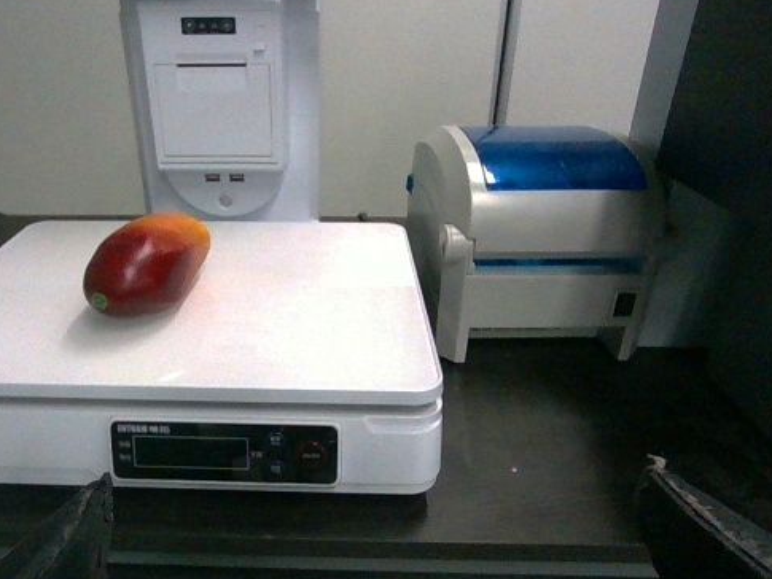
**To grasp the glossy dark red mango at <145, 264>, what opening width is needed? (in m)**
Around 0.077 metres, I'd say.

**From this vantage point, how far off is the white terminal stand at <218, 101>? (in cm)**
Close to 58.8 centimetres.

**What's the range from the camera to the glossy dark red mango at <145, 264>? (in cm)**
About 40.8 centimetres.

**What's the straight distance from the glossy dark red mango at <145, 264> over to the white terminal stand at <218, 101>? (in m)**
Straight line: 0.252 metres.

